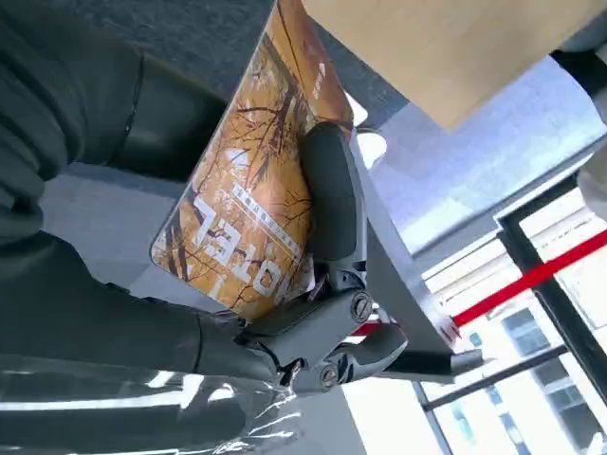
Looking through the camera, pixel (509, 368) is about 364 cm away.
The distance separating pixel (592, 348) and pixel (464, 105) is roughly 355 cm.
Pixel (477, 274) has a depth from the camera of 399 cm.
